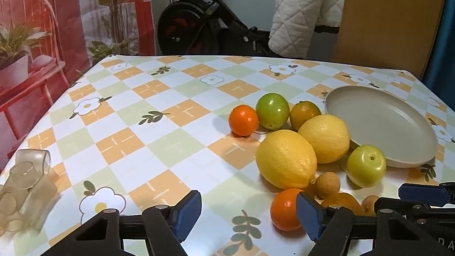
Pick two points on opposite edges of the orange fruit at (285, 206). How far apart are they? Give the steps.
Real size ≈ 3.7 cm
Edge pixels: (285, 189), (285, 232)
Size in the image = 232 - 189 = 43 px
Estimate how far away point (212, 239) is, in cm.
19.4
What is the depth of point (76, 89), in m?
0.389
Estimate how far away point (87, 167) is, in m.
0.242
